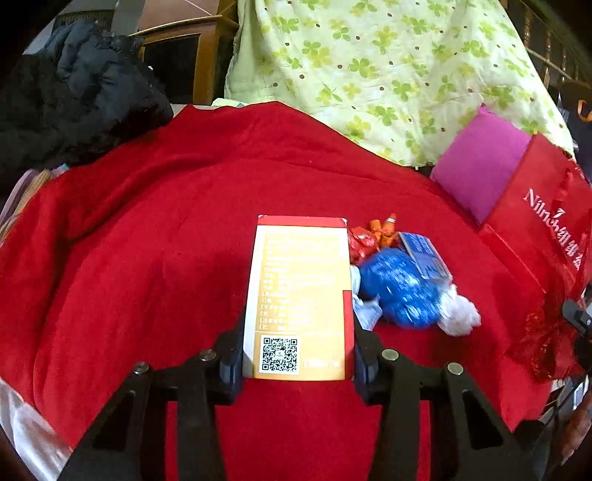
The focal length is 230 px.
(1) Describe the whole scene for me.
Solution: A black two-finger gripper is at the bottom of the view, with a yellowish box with a QR code between its jaws, over a red blanket. Behind the box is a small pile with a crinkled blue item, a white crumpled piece and some orange and red items. Around the edges are a dark puffy item, a leaf-print cloth, a purple pillow-like item and a red Ninebot bag.
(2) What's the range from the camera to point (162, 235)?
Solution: Point (162, 235) has a depth from the camera of 260 millimetres.
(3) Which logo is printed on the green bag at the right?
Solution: The bag at the right is red, not green, and it reads Ninebot.
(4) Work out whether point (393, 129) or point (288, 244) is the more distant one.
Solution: Comparing point (393, 129) with point (288, 244), the object at greater depth is point (393, 129).
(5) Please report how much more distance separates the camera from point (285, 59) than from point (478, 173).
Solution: The depth gap between point (478, 173) and the farther point (285, 59) is 126 millimetres.
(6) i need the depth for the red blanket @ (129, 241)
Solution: The red blanket @ (129, 241) lies at roughly 241 millimetres from the camera.
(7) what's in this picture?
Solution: A robot gripper with a printed box between its jaws above a red blanket, with a small pile of colourful items behind it and fabrics and a bag around the edges.
